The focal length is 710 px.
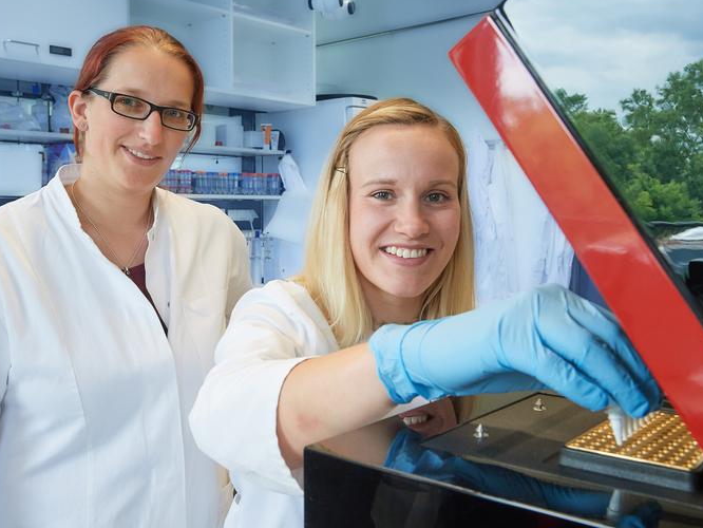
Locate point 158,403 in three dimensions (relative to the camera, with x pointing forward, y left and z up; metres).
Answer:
(1.34, 0.36, -0.26)

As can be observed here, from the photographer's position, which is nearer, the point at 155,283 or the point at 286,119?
the point at 155,283

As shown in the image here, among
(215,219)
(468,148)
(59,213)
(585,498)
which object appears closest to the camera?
(585,498)

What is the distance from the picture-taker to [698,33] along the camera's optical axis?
50cm

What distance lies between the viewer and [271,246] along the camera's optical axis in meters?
4.10

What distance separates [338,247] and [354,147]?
6.4 inches

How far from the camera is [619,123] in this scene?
505 mm

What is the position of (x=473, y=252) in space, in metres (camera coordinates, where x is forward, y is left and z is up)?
(1.23, -0.21, 0.02)

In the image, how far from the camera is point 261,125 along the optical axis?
420cm

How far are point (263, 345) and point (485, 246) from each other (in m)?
2.85

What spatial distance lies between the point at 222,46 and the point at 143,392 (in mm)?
2573

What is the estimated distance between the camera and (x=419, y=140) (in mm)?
1050

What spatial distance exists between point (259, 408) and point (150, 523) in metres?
0.68

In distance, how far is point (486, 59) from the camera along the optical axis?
54 cm

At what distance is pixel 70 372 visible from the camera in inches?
49.1

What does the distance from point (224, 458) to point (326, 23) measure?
4308 mm

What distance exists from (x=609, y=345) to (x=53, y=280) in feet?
3.53

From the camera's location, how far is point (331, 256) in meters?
1.07

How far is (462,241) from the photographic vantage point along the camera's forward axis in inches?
47.2

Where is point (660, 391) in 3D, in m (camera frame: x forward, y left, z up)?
(0.57, -0.24, -0.10)

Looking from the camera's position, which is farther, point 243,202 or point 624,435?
point 243,202

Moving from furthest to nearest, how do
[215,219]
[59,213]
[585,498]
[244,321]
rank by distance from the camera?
[215,219]
[59,213]
[244,321]
[585,498]

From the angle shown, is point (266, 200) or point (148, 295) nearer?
point (148, 295)
